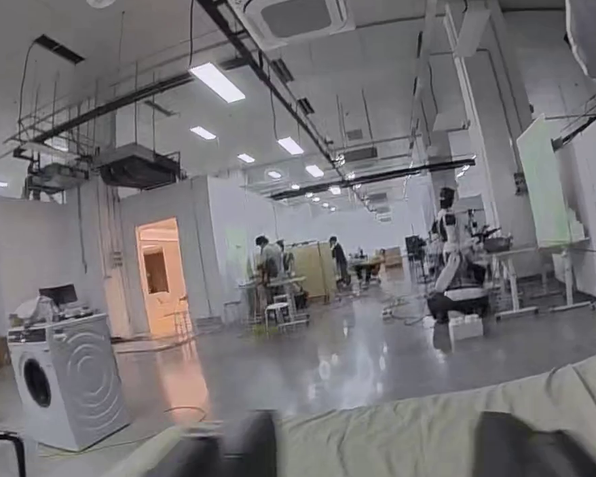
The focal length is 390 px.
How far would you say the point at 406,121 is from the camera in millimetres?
8230

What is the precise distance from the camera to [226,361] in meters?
4.61

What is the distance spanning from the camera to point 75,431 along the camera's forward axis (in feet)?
6.77

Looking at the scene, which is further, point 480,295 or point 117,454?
point 480,295

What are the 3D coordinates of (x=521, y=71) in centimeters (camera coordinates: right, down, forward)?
(423.8, -337.7, 624.6)

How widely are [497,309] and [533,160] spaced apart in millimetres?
1883

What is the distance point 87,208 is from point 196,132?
2874 mm

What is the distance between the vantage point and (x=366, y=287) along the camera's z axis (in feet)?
25.32

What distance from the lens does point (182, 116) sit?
8.22m

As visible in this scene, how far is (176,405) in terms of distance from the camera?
3088 mm

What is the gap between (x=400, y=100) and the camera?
8.26m

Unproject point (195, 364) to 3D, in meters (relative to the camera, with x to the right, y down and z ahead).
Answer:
(-1.322, 1.539, 4.605)

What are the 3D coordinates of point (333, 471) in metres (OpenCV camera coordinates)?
(0.062, 0.540, 0.794)

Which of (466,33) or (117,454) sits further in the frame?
(466,33)

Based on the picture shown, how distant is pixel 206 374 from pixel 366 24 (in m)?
6.30

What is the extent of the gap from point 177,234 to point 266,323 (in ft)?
9.25

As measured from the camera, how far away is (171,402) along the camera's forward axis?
3.20 metres

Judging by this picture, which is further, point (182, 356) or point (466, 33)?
point (182, 356)

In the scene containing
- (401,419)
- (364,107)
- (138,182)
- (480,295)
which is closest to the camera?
(401,419)

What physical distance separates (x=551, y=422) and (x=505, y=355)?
2.21 meters

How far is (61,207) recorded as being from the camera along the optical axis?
7.41 meters

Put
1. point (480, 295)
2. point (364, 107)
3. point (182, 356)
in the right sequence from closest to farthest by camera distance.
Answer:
point (480, 295)
point (182, 356)
point (364, 107)

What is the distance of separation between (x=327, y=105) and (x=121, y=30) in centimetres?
483.2
